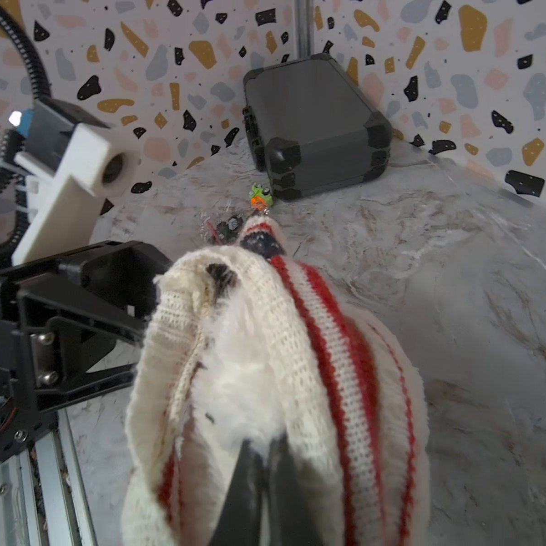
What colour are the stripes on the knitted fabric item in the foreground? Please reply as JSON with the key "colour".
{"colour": "red"}

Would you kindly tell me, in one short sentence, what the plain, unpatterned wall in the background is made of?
The wall is not actually plain, as it is covered in a multicoloured speckled, terrazzo-like pattern.

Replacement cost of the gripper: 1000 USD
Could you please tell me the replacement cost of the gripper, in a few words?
1000 USD

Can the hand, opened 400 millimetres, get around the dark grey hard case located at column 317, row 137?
Yes

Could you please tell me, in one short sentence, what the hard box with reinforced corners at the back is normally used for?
It is normally used for storing and protecting items while they are carried.

